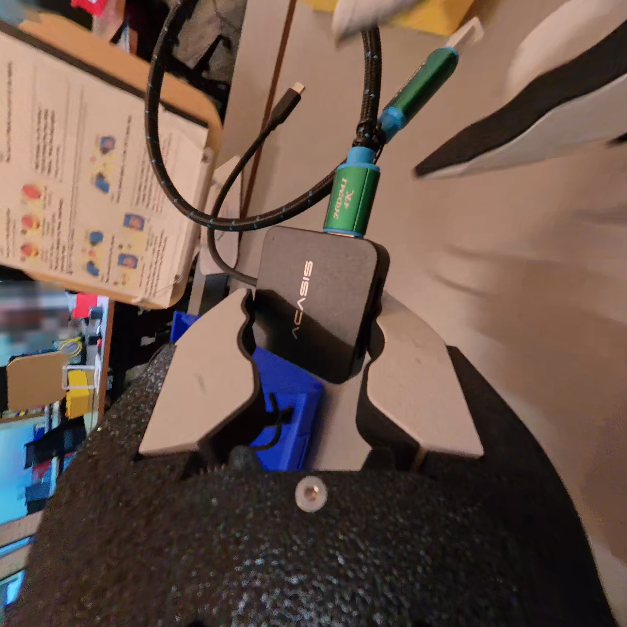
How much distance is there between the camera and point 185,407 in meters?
0.07

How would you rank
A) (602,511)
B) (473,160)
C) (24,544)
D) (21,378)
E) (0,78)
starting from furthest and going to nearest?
(24,544)
(21,378)
(0,78)
(602,511)
(473,160)

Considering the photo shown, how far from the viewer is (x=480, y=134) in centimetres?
9.4

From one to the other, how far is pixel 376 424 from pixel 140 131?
0.48 metres

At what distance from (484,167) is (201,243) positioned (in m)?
0.61

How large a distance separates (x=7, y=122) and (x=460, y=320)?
0.58 metres

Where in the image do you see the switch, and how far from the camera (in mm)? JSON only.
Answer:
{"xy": [320, 302], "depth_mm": 112}

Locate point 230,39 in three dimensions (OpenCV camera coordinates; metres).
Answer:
(-0.622, -2.042, 1.959)

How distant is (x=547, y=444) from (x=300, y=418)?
8.78 inches

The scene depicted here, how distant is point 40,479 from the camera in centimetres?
416.6

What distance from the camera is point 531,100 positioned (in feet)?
0.28

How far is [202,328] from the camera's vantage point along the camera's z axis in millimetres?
97

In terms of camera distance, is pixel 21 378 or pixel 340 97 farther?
pixel 21 378

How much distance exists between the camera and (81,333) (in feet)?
5.72

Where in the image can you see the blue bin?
(288, 403)

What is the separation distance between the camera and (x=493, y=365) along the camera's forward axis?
222mm

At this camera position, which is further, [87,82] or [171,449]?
[87,82]

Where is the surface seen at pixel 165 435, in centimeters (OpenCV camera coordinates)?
(-3.5, 2.9, 6.2)

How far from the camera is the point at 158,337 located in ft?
7.67
